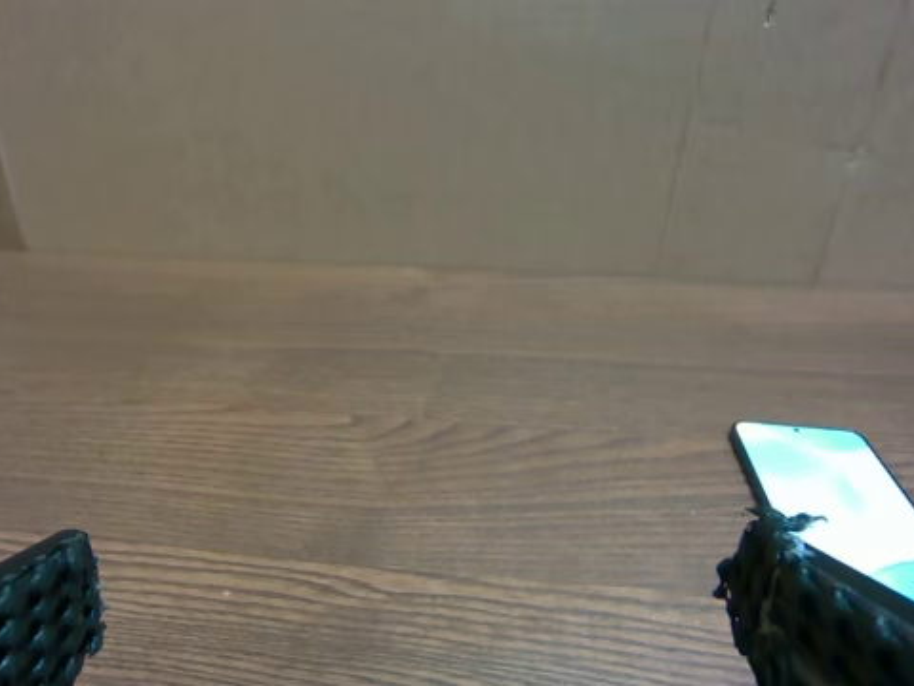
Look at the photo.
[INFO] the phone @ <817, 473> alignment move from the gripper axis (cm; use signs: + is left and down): [-23.7, 14.5]
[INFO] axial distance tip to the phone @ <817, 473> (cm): 20.8
